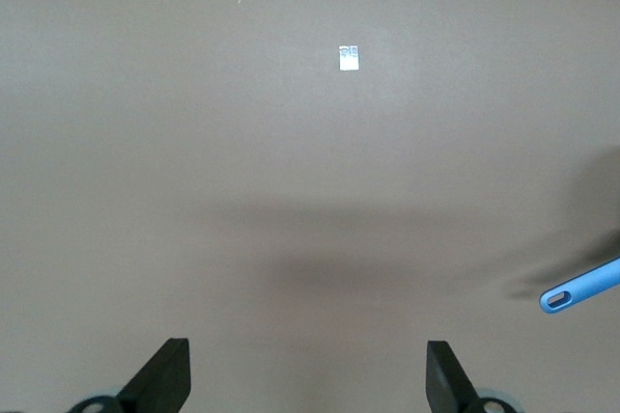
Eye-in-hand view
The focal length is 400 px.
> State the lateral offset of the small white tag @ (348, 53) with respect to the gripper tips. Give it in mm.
My estimate is 28 mm right.
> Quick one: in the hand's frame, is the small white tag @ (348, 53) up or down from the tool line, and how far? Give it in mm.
Shift 217 mm up.
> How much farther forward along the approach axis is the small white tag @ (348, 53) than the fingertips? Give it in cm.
Approx. 38.6 cm.
